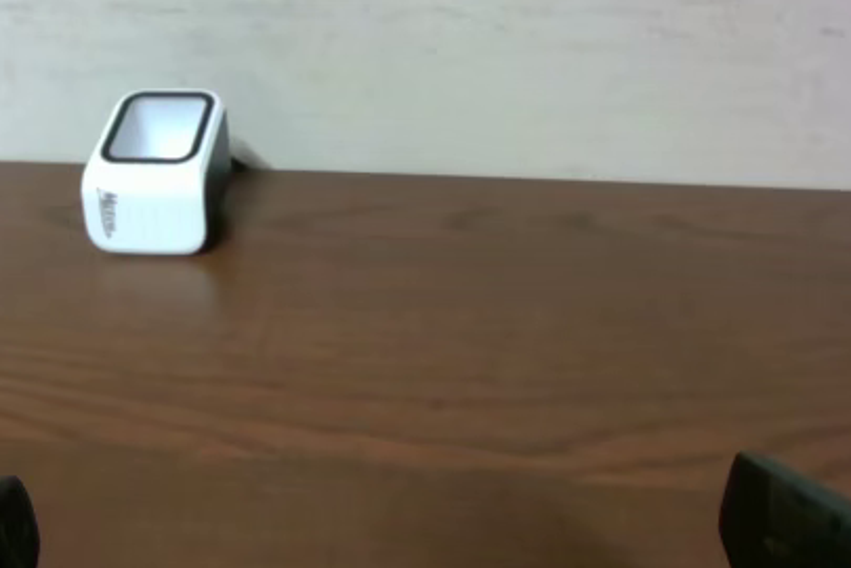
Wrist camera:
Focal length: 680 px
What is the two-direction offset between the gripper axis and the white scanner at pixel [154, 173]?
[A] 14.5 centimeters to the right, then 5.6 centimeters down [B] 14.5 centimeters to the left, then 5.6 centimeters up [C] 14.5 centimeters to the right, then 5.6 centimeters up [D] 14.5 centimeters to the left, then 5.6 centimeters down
D

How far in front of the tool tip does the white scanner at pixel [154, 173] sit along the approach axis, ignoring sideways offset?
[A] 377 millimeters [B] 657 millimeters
A

